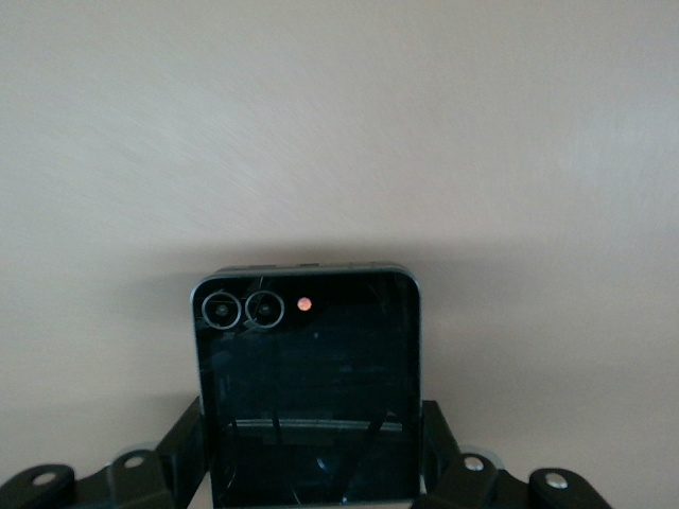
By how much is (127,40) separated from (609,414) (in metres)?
0.27

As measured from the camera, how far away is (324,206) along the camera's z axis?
170mm

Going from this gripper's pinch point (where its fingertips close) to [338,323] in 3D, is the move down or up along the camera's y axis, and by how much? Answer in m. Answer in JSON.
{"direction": "up", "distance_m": 0.042}

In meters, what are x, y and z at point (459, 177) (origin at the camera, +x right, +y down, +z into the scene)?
(0.050, -0.035, 0.176)

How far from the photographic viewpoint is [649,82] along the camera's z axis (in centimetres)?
18.2

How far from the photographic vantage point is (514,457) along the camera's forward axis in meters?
0.19

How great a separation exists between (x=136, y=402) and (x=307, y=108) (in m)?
0.14

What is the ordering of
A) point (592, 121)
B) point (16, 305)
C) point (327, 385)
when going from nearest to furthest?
1. point (327, 385)
2. point (16, 305)
3. point (592, 121)

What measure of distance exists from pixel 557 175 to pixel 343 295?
0.397 ft

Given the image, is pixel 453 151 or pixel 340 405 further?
pixel 453 151

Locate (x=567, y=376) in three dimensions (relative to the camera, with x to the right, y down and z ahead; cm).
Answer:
(10.6, 5.6, 19.3)

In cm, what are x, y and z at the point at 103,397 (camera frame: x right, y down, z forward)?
(-9.7, 5.6, 16.6)

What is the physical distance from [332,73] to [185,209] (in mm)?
80

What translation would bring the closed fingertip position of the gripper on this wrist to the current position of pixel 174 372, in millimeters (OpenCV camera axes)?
(-59, -15, 4)

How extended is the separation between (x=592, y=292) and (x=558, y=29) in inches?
4.61

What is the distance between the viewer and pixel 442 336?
0.598 ft

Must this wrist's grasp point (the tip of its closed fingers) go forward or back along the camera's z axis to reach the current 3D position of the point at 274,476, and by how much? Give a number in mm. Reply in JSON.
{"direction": "back", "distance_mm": 33}

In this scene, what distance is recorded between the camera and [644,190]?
0.616ft

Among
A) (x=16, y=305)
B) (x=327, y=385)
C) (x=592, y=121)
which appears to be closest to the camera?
(x=327, y=385)

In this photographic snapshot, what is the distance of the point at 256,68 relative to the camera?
16.0cm

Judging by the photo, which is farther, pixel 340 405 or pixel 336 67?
pixel 336 67

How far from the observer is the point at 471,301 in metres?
0.18

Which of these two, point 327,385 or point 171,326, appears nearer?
point 327,385

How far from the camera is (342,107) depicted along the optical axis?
166mm

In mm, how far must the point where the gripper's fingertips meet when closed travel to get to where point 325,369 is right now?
46

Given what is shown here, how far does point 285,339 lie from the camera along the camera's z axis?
0.13 metres

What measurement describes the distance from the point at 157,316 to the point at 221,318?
57 millimetres
